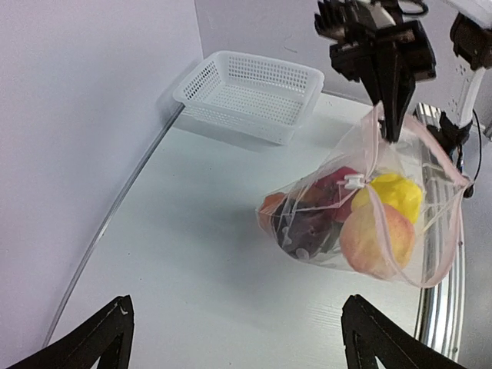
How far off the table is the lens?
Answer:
Approx. 0.493 m
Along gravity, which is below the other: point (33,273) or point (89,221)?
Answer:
Point (89,221)
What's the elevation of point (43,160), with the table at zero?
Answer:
Approx. 0.228 m
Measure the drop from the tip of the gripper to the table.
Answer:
Approx. 0.387 m
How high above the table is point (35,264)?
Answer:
Approx. 0.112 m
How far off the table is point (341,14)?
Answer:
Approx. 0.432 m
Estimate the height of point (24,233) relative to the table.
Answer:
Approx. 0.173 m
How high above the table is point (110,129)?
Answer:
Approx. 0.138 m
